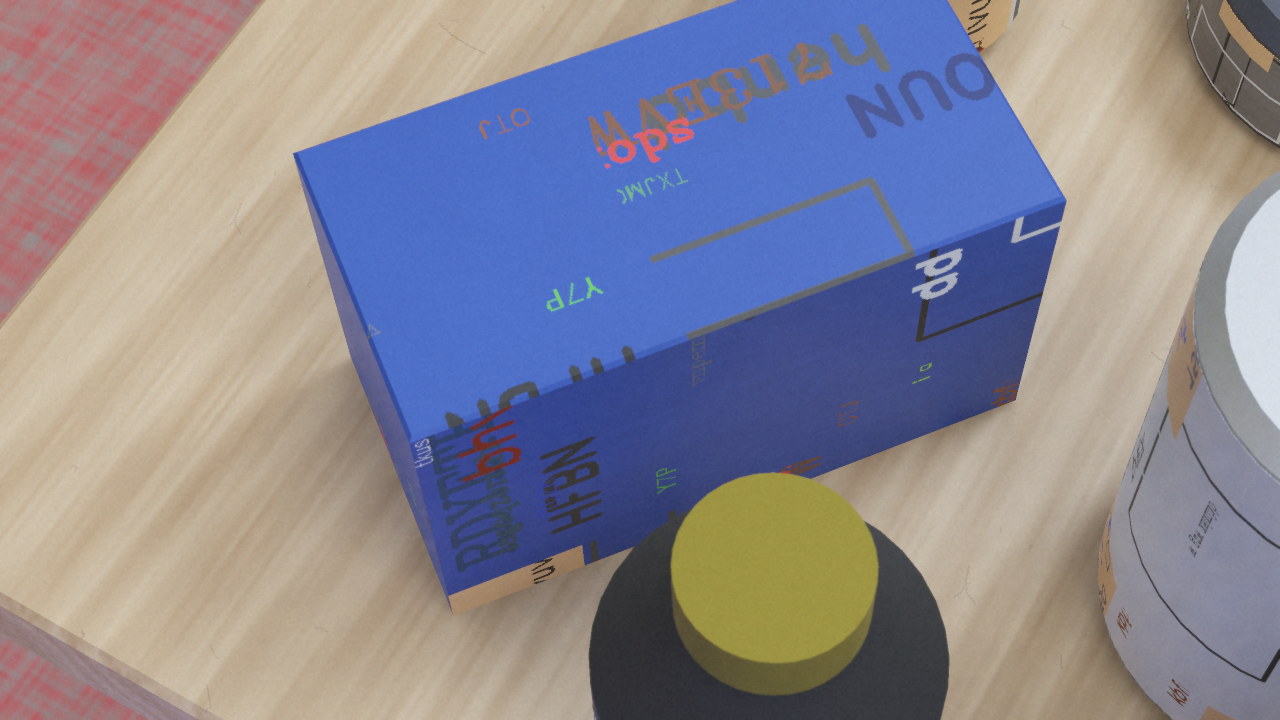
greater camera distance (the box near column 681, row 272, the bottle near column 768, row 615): The box.
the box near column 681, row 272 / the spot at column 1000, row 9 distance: 138 millimetres.
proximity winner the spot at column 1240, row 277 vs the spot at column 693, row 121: The spot at column 1240, row 277.
